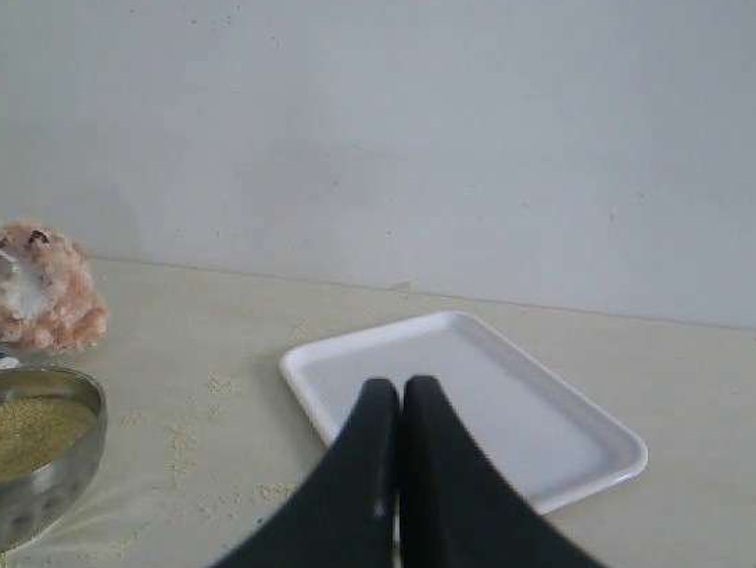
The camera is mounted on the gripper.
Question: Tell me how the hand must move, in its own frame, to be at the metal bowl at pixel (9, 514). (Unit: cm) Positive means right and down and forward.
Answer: [-20.8, 19.2, 19.5]

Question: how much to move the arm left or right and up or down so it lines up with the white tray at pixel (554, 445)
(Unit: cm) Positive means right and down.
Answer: [11.0, 23.1]

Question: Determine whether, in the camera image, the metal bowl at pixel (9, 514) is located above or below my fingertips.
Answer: below

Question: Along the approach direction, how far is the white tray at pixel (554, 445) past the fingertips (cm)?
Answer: 30.3

